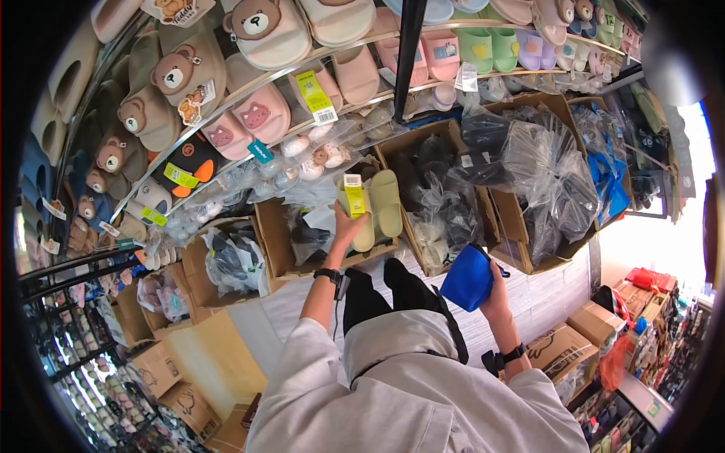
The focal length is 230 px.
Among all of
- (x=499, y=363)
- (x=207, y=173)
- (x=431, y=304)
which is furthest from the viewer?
(x=431, y=304)

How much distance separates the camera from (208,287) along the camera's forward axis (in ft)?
3.785

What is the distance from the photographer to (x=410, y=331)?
50.4 cm

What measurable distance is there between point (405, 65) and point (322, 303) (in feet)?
1.759

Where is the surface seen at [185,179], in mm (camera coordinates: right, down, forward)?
(-520, -152, 502)

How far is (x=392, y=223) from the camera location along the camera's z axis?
83.1 cm

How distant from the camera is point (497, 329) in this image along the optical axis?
0.425 metres

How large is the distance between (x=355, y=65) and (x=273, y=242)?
835 mm

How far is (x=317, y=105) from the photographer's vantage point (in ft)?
1.610

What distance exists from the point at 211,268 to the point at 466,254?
1381mm

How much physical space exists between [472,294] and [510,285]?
4.518 ft

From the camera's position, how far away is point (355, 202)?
0.701 metres

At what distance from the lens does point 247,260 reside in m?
0.930

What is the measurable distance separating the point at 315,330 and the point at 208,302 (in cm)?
113.4

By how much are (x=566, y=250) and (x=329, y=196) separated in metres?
1.007

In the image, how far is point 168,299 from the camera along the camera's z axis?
96.9cm

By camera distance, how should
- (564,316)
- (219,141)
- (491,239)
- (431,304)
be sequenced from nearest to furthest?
(219,141) < (431,304) < (491,239) < (564,316)

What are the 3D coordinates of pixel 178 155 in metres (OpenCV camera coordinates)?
(-0.511, -0.208, 0.445)

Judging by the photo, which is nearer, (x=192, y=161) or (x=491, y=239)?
(x=192, y=161)

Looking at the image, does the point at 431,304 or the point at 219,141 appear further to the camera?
the point at 431,304

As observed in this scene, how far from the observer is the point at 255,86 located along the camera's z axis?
0.953 feet

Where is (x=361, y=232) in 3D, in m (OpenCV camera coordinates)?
(-0.018, 0.001, 0.749)
